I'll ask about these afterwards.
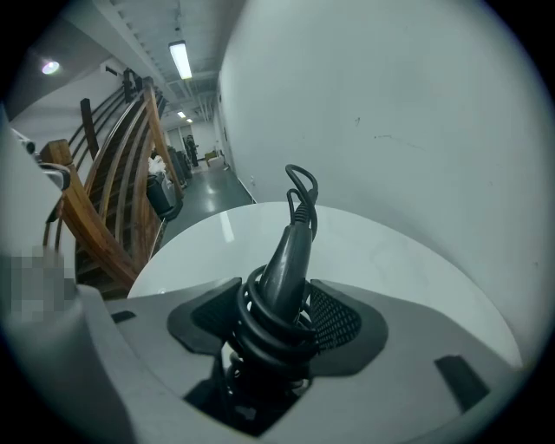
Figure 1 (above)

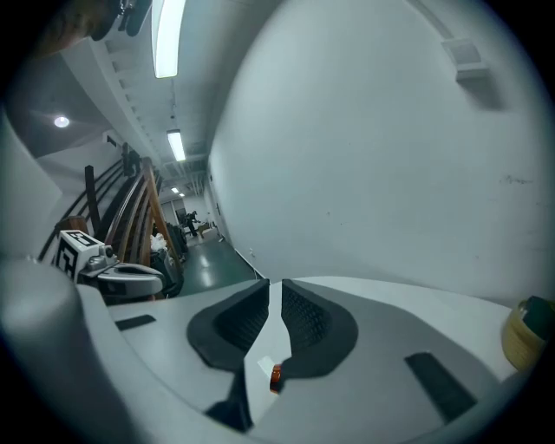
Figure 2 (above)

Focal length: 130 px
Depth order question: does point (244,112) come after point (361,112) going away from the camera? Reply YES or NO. YES
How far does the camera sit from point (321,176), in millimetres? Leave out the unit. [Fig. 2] 492
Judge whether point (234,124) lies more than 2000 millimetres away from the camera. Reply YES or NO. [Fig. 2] NO
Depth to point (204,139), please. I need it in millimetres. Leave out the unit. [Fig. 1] 3927
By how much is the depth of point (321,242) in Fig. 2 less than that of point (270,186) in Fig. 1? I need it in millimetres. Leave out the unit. 451
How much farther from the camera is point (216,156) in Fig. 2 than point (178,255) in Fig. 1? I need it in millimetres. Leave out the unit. 1778
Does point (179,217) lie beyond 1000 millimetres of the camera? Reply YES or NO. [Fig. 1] YES
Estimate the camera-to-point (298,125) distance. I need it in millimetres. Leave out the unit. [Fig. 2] 493
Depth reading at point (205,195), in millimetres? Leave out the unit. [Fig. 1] 2395
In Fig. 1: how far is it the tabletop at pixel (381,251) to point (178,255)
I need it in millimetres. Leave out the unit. 412
